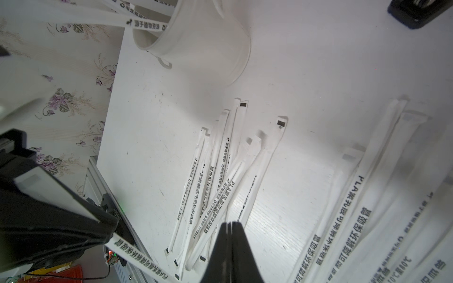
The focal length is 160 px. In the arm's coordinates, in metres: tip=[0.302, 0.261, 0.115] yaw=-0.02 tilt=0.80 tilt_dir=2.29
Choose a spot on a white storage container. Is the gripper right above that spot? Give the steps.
White storage container: pixel (201, 43)
Where the gripper would land: (283, 195)
Error right in the image: about -0.056 m
Error up in the image: about 0.151 m
Image right, in the arm's axes = (cos(yaw), sin(yaw)) = (cos(-0.02), sin(-0.02)) = (1.000, -0.020)
Image up, in the arm's axes = (-sin(yaw), cos(yaw)) = (0.020, 1.000)
Move = error right * image right + error up * image up = -0.056 * (1.000, -0.020) + 0.151 * (0.020, 1.000) = (-0.053, 0.152) m
Target = tip + move = (0.302, 0.261) + (-0.053, 0.152) = (0.249, 0.413) m
Distance to move = sqrt((-0.053)^2 + 0.152^2) = 0.161 m
Lined up (within 0.02 m)? 0.161 >= 0.02, so no
